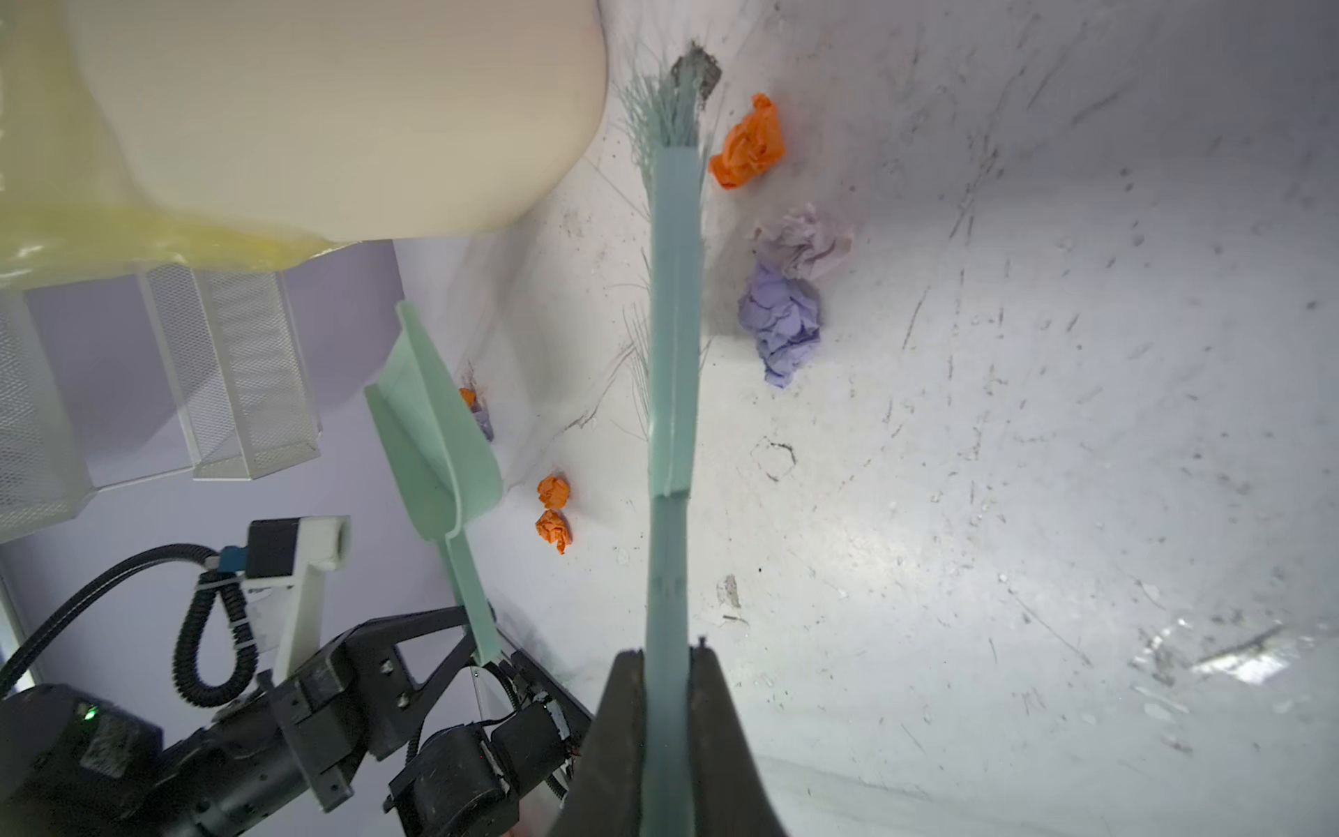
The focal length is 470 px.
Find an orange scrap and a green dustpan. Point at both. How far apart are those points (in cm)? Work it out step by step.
Orange scrap: pixel (750, 152), depth ~ 19.0 cm
Green dustpan: pixel (420, 455), depth ~ 36.1 cm
Difference in the image plane ~ 25.7 cm
Depth difference = 36.1 - 19.0 = 17.1 cm
Total distance = sqrt(difference in the image plane**2 + depth difference**2) = sqrt(25.7**2 + 17.1**2) = 30.9 cm
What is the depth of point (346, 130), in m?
0.191
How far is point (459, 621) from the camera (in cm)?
30.3
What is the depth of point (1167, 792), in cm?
14.2
